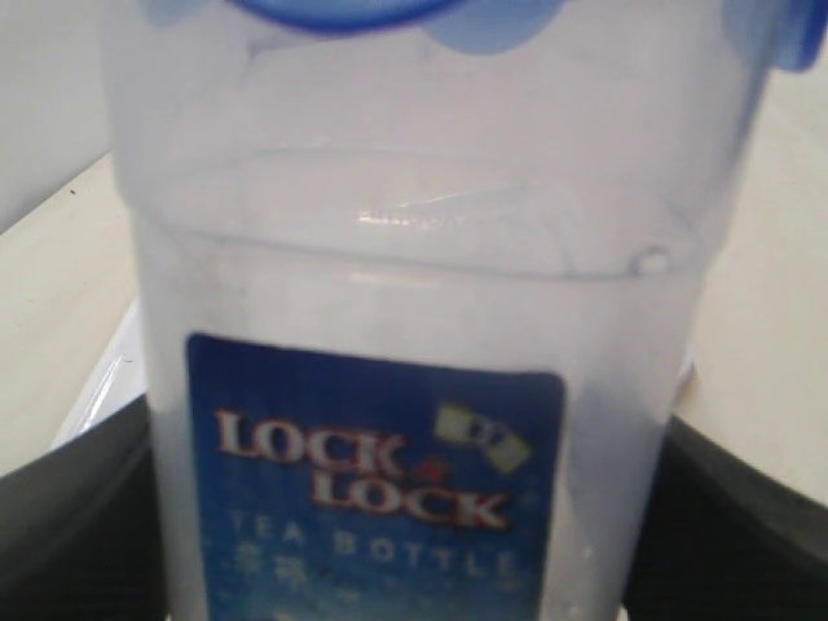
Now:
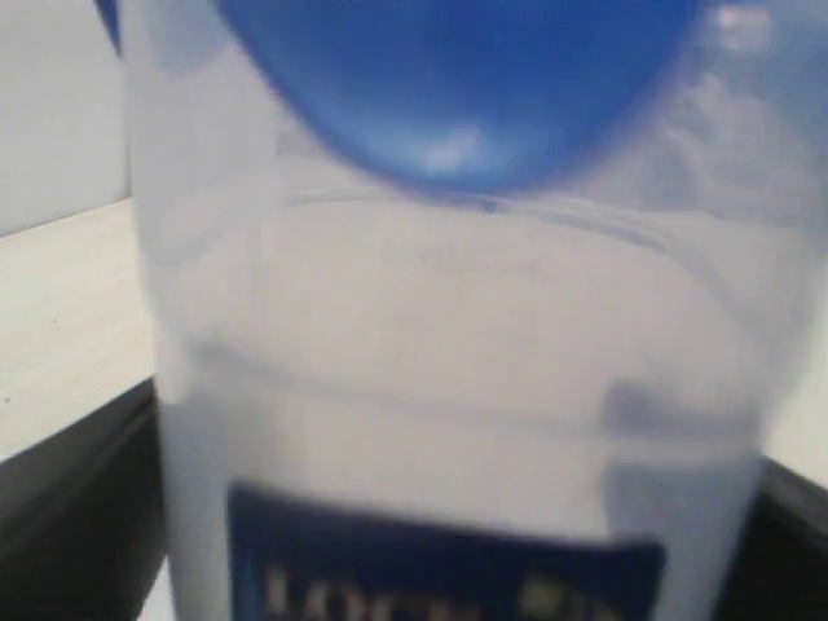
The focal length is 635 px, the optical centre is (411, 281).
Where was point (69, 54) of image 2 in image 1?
[68, 20]
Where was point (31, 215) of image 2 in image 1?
[92, 150]
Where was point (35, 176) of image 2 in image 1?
[83, 121]
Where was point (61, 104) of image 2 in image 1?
[78, 61]
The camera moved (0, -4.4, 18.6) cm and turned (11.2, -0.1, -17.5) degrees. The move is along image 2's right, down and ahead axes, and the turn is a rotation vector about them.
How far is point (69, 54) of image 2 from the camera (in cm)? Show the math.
Match in image 1: (68, 20)
Lens distortion: small
Without the rotation = (68, 20) rotated by (-11.2, 0.1, 17.5) degrees = (163, 72)
Shift in x = 163 − 69 = 94 px
Pixels from centre = 163 − 411 = -248 px
Depth = (focal length × move right − pixels from centre × move ahead) ÷ shift = (635 × 0 − (-248) × 18.6) ÷ 94 = (0 − (-4612.8)) ÷ 94 = 4612.8 ÷ 94 = 49.1 cm
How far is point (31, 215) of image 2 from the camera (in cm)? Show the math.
Match in image 1: (92, 150)
Lens distortion: small
Without the rotation = (92, 150) rotated by (-11.2, 0.1, 17.5) degrees = (138, 188)
Shift in x = 138 − 31 = 107 px
Pixels from centre = 138 − 411 = -273 px
Depth = (focal length × move right − pixels from centre × move ahead) ÷ shift = (635 × 0 − (-273) × 18.6) ÷ 107 = (0 − (-5077.8)) ÷ 107 = 5077.8 ÷ 107 = 47.5 cm
